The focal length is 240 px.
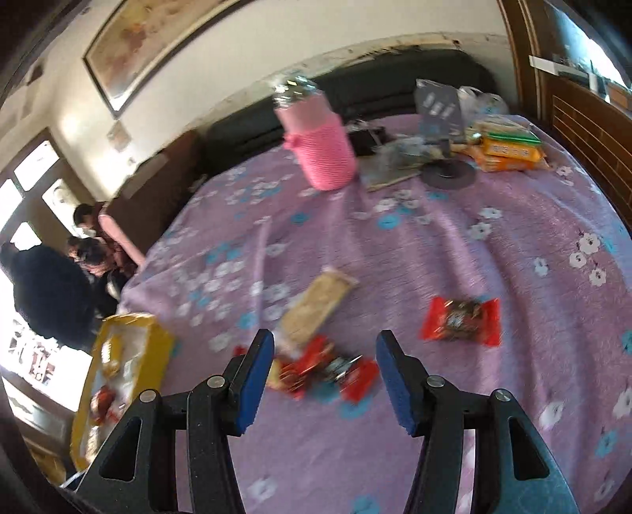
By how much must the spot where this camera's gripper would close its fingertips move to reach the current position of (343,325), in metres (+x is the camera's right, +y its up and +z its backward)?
(0.017, -0.011, -0.080)

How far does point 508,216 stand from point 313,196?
271 millimetres

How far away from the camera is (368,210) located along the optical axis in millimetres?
287

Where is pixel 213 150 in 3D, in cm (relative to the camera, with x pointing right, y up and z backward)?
(-75.2, 84.2, -140.5)

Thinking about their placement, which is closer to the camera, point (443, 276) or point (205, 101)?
point (443, 276)

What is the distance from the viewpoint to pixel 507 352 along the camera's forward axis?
0.131m

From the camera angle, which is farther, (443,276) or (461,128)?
(461,128)

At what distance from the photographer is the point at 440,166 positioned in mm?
290

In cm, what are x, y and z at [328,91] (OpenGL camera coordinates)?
(3.2, 97.7, -105.6)

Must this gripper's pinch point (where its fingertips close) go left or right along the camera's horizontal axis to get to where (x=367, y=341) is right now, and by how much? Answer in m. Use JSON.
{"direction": "right", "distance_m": 0.036}

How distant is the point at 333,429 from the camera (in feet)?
0.512

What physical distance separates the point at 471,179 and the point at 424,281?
0.577 ft

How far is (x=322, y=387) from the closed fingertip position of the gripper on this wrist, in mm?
77

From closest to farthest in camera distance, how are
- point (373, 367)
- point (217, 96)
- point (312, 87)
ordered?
point (373, 367) < point (312, 87) < point (217, 96)

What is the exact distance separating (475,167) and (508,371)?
27.4 cm

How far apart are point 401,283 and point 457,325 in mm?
68

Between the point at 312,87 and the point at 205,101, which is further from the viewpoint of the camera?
the point at 205,101

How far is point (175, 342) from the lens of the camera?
278 mm

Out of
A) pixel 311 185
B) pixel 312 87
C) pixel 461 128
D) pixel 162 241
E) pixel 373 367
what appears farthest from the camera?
pixel 162 241

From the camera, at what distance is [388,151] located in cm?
30.2

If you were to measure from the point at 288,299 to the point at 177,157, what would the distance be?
1.645 meters

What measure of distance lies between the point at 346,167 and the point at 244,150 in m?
1.325

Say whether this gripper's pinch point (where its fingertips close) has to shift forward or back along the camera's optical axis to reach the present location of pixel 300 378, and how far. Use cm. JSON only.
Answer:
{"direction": "forward", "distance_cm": 5.7}

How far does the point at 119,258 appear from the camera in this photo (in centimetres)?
136.9

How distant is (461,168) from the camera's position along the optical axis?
27.7 centimetres

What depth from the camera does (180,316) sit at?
0.307 m

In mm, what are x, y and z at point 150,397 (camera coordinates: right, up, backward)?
(-58, -43, -59)
